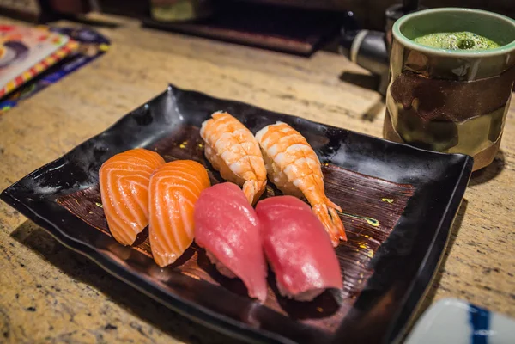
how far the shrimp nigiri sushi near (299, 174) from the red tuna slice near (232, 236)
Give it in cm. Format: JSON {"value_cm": 6.8}
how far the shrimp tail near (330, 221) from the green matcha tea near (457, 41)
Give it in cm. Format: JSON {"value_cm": 13.9}
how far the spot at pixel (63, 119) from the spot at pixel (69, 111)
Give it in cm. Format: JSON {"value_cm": 1.4}
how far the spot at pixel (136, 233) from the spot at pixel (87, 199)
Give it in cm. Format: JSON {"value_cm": 5.6}
